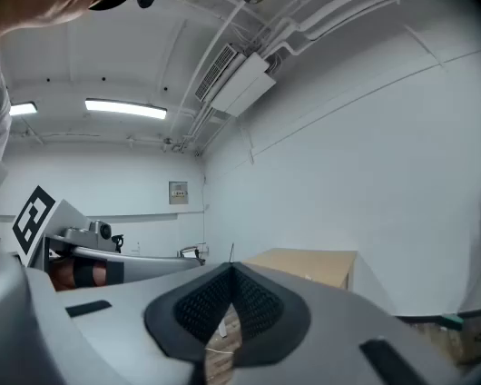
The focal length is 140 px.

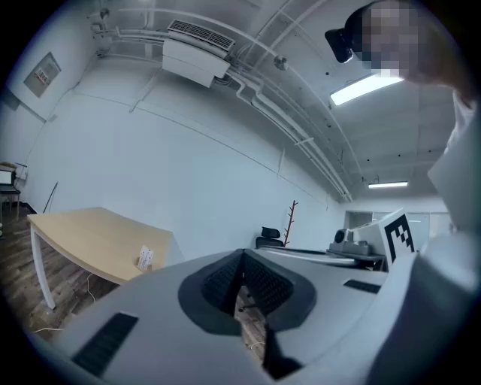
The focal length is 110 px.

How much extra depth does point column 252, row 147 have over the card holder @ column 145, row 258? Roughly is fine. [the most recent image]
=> Point column 252, row 147 is 1.4 metres farther back.
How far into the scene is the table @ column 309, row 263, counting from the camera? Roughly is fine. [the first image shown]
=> 1.0 metres or so.
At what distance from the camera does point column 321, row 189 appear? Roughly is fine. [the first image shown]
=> It's about 1.3 metres away.
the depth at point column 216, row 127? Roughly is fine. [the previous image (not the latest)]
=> Estimated at 2.8 metres.
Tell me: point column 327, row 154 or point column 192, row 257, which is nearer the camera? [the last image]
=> Looks like point column 192, row 257.
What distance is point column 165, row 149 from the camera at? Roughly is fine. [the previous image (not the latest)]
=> It's about 2.8 metres away.
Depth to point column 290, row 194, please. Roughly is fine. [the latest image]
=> 2.2 metres, roughly.
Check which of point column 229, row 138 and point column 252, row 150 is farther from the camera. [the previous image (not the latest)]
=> I'd go with point column 229, row 138.
